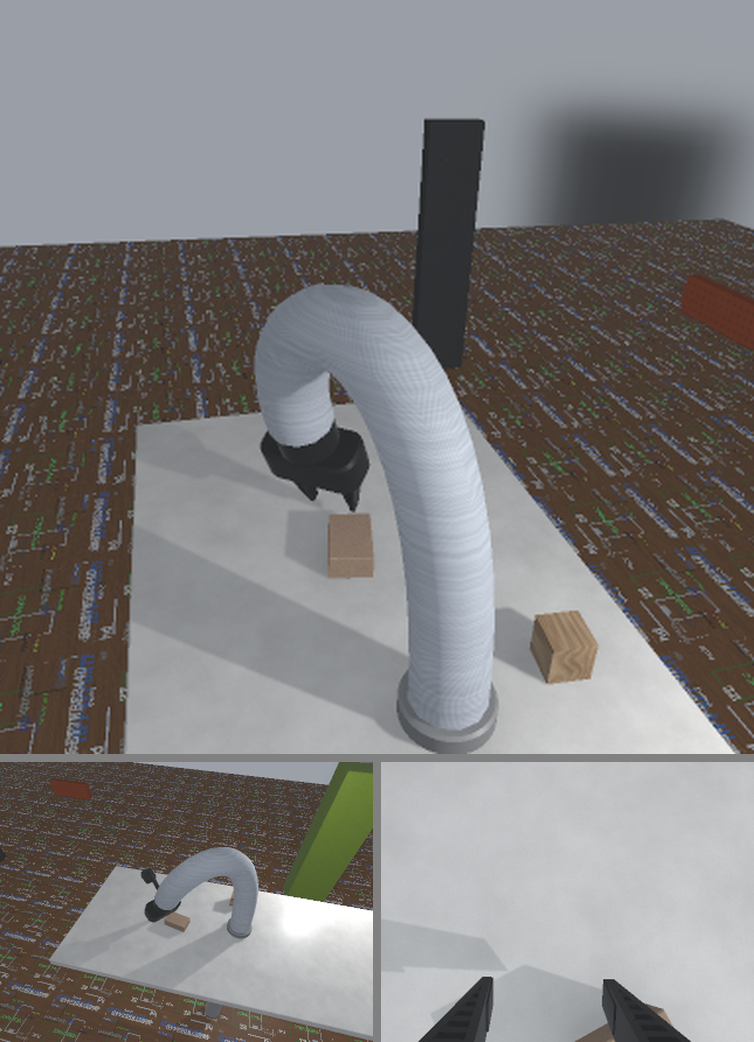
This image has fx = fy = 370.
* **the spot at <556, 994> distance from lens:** 19.9 cm
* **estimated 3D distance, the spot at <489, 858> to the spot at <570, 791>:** 6.3 cm
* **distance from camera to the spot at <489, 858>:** 20.6 cm
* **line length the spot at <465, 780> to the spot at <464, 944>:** 9.6 cm
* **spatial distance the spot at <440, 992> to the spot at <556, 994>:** 6.0 cm
